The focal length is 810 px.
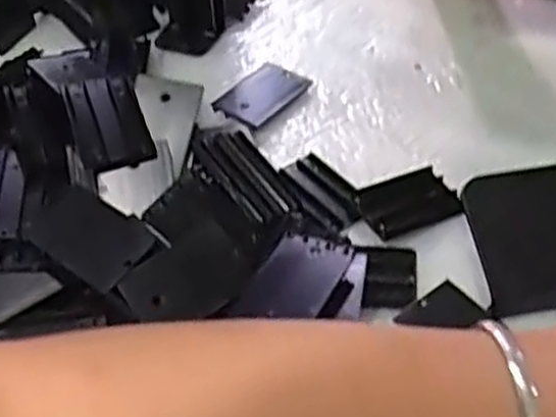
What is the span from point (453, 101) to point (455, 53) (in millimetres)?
51

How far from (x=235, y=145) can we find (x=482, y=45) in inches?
8.12

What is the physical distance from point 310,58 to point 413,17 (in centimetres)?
9.1

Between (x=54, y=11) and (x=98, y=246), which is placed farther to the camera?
(x=54, y=11)

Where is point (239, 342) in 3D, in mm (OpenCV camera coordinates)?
(-11, 38, 231)

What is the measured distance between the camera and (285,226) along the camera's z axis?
0.404 m

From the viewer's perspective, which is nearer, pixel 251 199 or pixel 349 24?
pixel 251 199

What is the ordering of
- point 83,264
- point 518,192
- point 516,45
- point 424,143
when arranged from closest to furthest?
point 83,264
point 518,192
point 424,143
point 516,45

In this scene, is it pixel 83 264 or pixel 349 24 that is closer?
pixel 83 264

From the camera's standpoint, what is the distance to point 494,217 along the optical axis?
1.304 ft

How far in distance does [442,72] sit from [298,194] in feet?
0.476

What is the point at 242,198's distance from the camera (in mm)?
394

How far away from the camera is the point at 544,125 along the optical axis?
46.4 cm

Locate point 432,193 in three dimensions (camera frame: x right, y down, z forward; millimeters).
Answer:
(81, -8, 426)

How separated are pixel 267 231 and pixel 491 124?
160mm

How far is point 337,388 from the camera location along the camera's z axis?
0.231 meters

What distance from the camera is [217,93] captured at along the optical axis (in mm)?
493

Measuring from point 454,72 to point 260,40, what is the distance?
125 millimetres

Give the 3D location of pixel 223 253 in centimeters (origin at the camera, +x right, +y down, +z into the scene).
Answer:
(-2.5, 2.1, 37.4)

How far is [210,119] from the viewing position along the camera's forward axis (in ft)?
1.557

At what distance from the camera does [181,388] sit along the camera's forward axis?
0.702 ft

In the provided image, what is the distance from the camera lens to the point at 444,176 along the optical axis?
0.436m

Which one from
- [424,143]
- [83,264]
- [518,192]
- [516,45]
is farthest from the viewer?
[516,45]
